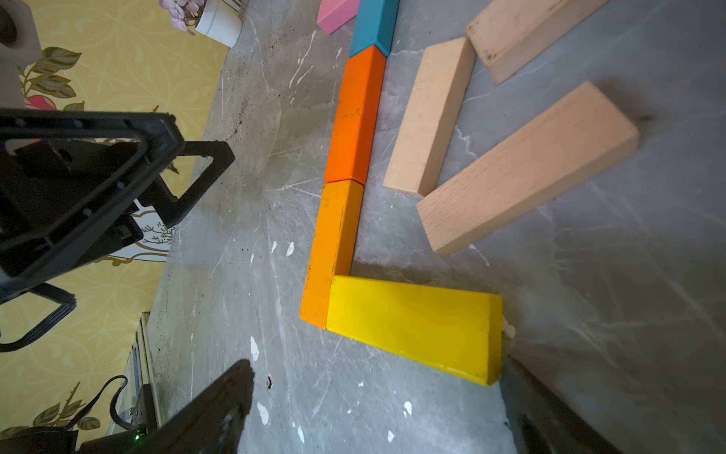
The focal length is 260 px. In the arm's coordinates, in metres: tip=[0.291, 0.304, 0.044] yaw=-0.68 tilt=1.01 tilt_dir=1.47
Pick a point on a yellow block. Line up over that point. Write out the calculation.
Yellow block: pixel (412, 322)
Going straight down, the gripper lands at: (424, 363)
Gap right in the image ~ 0.005 m (as if seen from straight overhead; perspective puts the point's pixel left of the landing spot)
Gap up in the image ~ 0.017 m
Image right, in the arm's axes = (cos(yaw), sin(yaw)) = (cos(-0.68), sin(-0.68)) = (0.778, -0.629)
Image up, in the arm's axes = (-sin(yaw), cos(yaw)) = (0.629, 0.778)
Move = gap right * image right + gap up * image up = 0.005 * (0.778, -0.629) + 0.017 * (0.629, 0.778) = (0.015, 0.010) m
New position = tip + move = (0.291, 0.304) + (0.015, 0.010) = (0.306, 0.314) m
Length of the move = sqrt(0.015**2 + 0.010**2) = 0.018 m
Already lined up (within 0.02 m)? 0.018 < 0.02, so yes
